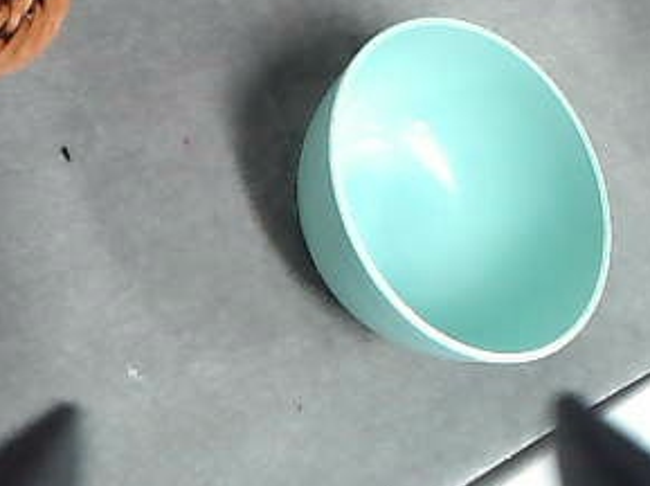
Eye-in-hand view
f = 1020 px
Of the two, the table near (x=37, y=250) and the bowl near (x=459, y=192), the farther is the bowl.
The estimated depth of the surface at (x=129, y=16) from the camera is 35 centimetres.
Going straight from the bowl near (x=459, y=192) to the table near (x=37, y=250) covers 17 centimetres.
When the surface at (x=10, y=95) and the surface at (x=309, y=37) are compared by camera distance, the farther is the surface at (x=309, y=37).
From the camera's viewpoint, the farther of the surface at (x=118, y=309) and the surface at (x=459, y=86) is the surface at (x=459, y=86).
